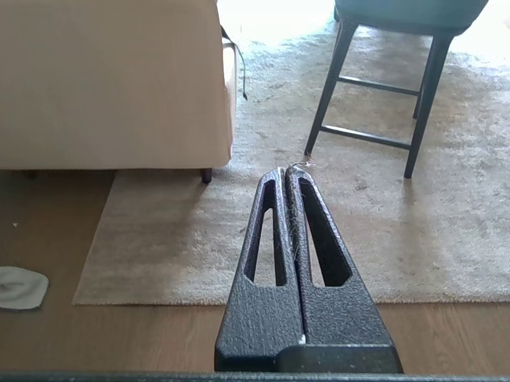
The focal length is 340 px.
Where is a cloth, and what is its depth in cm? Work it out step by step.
Pixel: (11, 287)
Edges: (5, 309), (10, 265)
Span in the image = √((10 - 5)² + (309 - 265)²) = 44 px
Physical span ≈ 12.0 cm
Distance = focal length · physical span / span in the image = 340 · 12.0 / 44 = 92.7 cm
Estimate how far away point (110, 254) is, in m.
1.039
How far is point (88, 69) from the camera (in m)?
0.805
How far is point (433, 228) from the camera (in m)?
1.088
